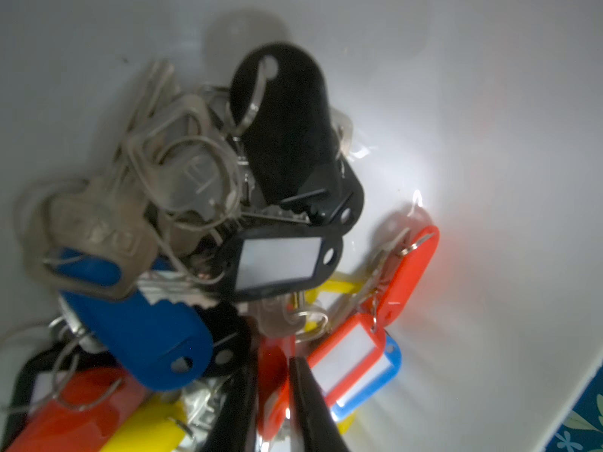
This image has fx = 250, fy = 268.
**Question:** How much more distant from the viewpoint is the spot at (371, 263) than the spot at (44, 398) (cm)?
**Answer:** 5.7 cm

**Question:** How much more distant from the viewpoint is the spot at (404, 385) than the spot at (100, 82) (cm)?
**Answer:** 6.4 cm

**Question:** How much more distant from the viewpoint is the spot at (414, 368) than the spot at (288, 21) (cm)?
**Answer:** 4.7 cm

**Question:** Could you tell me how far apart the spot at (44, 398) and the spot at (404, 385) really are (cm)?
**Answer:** 12.6 cm

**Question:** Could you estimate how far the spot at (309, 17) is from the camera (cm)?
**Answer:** 6.9 cm

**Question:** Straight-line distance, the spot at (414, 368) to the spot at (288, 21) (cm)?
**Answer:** 12.9 cm

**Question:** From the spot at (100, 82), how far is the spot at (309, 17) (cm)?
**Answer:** 5.5 cm

